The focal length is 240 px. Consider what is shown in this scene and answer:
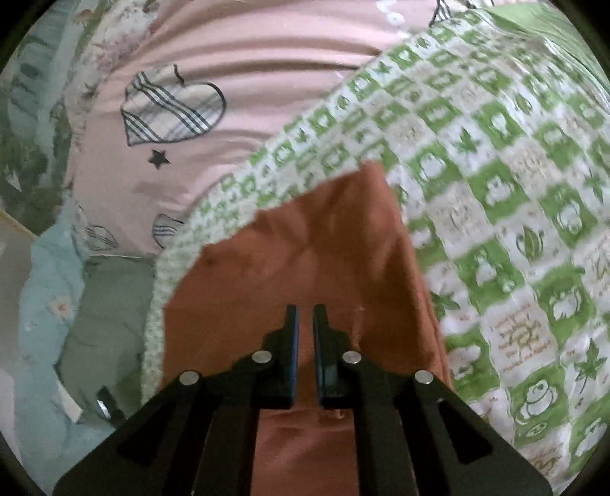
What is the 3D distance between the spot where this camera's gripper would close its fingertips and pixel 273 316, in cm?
11.9

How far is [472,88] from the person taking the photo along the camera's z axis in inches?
5.60

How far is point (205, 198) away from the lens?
0.453m

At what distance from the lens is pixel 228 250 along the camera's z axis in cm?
33.9

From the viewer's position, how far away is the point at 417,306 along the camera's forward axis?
134 millimetres

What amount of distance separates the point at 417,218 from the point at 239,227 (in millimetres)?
267

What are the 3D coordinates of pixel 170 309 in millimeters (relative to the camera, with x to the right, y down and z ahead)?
(-263, 115, 406)

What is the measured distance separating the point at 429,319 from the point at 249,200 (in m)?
0.319

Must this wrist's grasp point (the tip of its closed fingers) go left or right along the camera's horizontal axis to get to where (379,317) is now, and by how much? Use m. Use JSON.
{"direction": "right", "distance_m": 0.054}

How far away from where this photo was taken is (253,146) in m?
0.388

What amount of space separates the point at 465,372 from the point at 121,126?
565mm

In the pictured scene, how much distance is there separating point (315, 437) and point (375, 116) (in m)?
0.329

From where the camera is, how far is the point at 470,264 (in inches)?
5.07

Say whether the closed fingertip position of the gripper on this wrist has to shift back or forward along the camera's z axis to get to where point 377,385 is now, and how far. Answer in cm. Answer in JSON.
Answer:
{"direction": "back", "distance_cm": 6.7}

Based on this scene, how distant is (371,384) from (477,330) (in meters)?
0.098

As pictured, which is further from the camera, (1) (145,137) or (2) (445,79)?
(1) (145,137)

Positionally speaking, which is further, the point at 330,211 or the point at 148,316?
the point at 148,316

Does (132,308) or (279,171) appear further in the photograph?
(132,308)

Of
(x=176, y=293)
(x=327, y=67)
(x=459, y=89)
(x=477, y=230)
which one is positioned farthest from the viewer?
(x=176, y=293)

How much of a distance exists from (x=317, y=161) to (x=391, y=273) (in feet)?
0.602

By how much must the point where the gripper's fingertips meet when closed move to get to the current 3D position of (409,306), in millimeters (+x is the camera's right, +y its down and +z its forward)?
(69, 0, 10)

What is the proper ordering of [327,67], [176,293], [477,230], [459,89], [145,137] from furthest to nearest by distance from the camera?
1. [176,293]
2. [145,137]
3. [327,67]
4. [459,89]
5. [477,230]

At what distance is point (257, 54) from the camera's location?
255mm

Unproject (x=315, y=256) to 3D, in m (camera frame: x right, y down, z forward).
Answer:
(0.013, 0.005, 0.235)

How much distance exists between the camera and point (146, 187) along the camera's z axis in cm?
40.4

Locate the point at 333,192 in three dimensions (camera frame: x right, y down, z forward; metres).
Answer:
(0.031, -0.057, 0.222)

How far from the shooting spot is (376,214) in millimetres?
175
